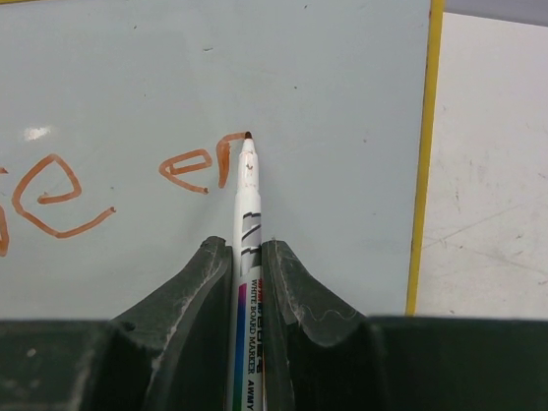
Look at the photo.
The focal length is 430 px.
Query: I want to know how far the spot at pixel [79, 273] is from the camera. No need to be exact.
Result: It's about 7in away.
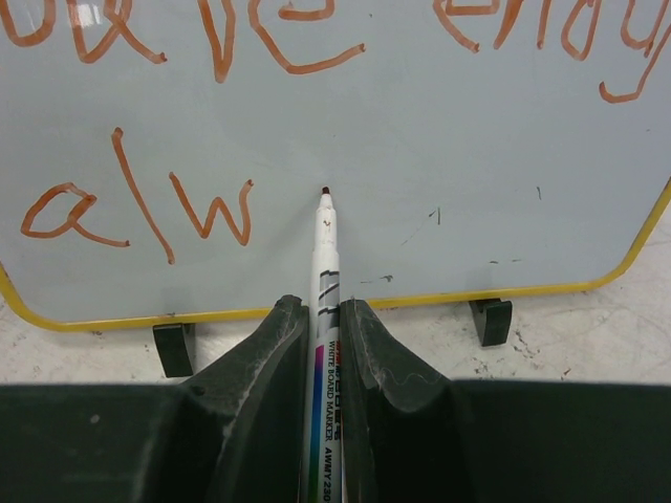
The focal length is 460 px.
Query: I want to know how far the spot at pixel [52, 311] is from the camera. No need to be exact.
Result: It's about 8in away.
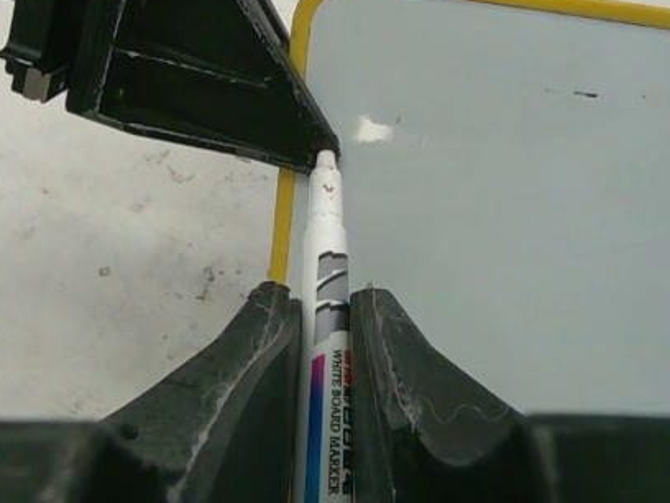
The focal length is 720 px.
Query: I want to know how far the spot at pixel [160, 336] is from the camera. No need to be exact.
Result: It's about 15in away.
